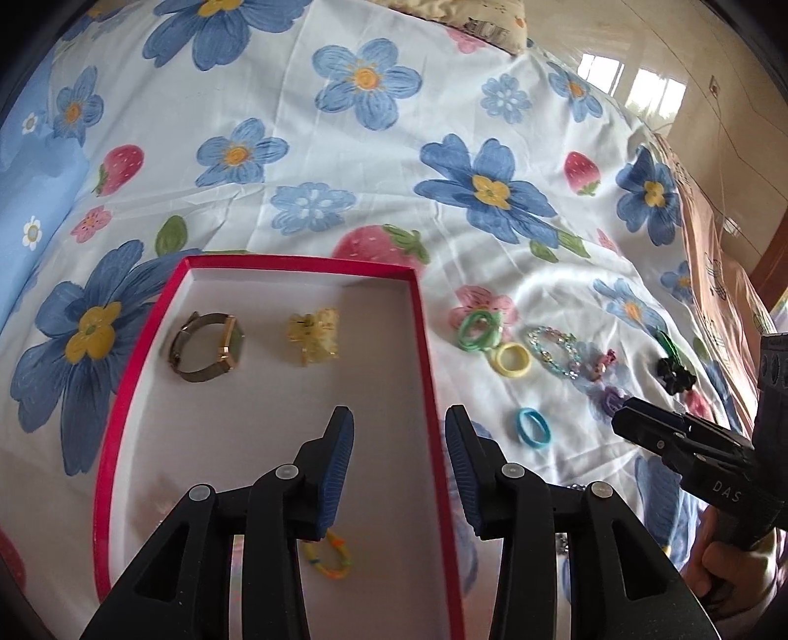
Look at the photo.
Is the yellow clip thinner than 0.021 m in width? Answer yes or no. No
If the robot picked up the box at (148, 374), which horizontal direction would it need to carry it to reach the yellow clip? Right
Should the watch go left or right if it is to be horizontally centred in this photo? Right
